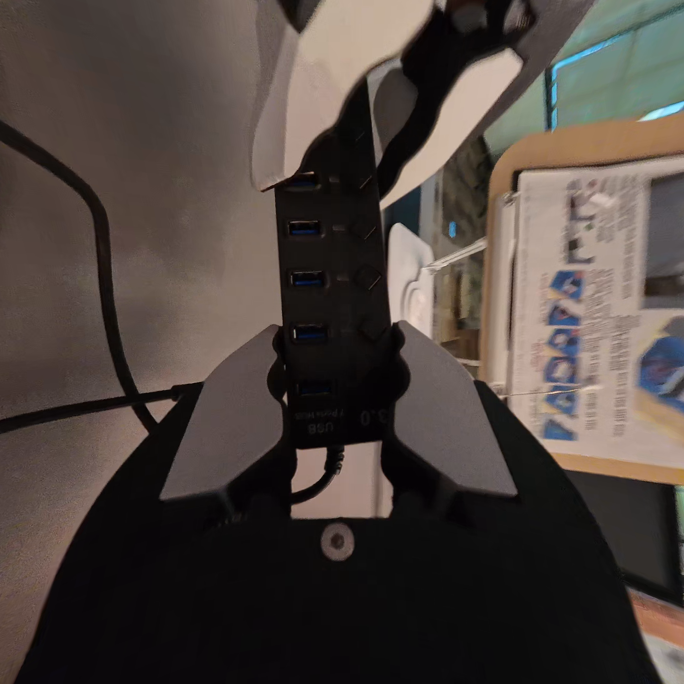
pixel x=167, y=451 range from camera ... 2.8 in.
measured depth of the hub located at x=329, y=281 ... 4.7 in.
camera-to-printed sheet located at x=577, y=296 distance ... 11.2 in.
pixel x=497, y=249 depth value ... 11.4 in.
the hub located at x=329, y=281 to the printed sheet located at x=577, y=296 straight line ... 11.5 in.
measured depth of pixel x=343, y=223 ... 4.8 in.
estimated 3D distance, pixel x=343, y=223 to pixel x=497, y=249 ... 9.2 in.
